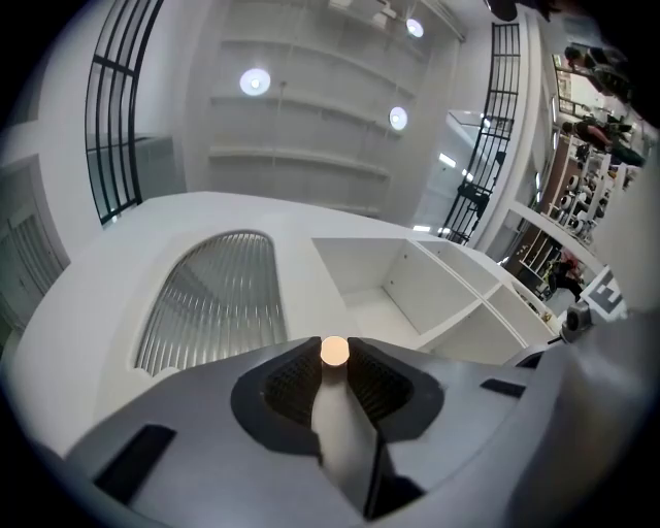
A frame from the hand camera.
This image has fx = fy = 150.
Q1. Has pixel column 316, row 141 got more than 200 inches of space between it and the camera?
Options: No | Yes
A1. No

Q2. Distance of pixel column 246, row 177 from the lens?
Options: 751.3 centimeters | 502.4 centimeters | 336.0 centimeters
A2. 336.0 centimeters

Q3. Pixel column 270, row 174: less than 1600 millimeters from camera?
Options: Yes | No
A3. No

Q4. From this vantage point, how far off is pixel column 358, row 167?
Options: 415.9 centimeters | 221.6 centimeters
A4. 415.9 centimeters

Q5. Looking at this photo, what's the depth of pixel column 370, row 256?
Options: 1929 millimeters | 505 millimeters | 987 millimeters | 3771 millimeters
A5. 505 millimeters

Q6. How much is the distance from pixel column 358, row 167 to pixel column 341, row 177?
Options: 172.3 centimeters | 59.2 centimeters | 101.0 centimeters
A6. 59.2 centimeters

